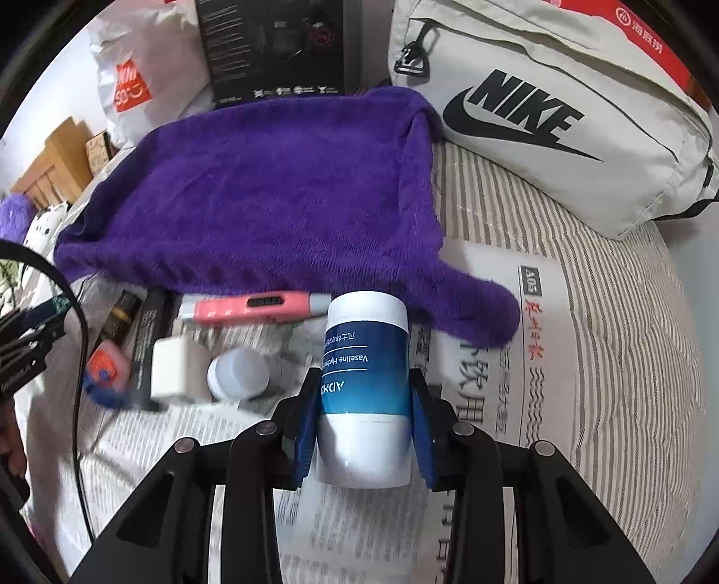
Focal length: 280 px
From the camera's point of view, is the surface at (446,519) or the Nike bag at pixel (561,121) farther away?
It's the Nike bag at pixel (561,121).
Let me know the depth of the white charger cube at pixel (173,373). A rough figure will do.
Maybe 10 centimetres.
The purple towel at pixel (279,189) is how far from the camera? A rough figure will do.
I'd say 19 centimetres.
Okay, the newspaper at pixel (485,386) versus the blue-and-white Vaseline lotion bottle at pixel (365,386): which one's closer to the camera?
It's the blue-and-white Vaseline lotion bottle.
